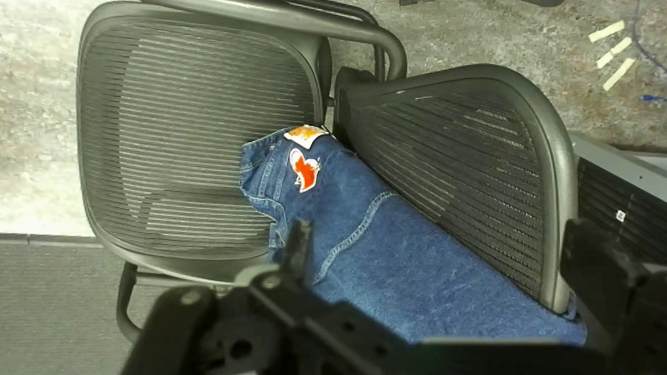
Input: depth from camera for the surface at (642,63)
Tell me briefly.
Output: Estimated at 144cm.
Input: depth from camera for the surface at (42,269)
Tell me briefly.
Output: Estimated at 142cm.
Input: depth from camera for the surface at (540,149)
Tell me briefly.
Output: Estimated at 40cm.
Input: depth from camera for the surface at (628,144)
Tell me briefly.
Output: Estimated at 156cm.
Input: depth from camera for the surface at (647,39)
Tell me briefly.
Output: Estimated at 141cm.
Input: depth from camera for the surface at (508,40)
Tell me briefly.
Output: Estimated at 136cm.
